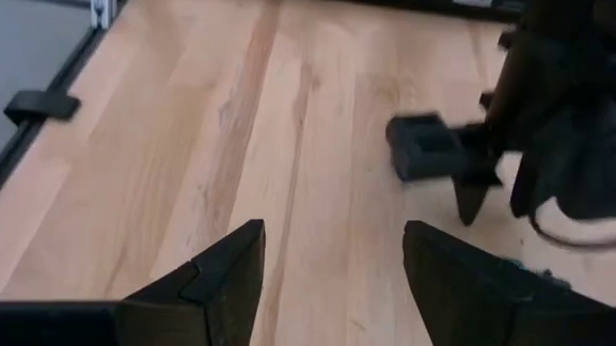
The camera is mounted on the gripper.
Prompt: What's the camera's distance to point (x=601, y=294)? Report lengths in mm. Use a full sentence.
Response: Point (x=601, y=294) is at a depth of 265mm.

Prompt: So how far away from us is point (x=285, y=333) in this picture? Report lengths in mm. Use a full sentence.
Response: Relative to the camera, point (x=285, y=333) sits at a depth of 231mm.

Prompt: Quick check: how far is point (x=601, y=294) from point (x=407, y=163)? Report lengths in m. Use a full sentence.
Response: Going straight from point (x=601, y=294) to point (x=407, y=163) covers 0.198m.

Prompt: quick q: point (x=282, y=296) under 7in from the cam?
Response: No

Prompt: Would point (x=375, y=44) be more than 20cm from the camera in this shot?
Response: Yes

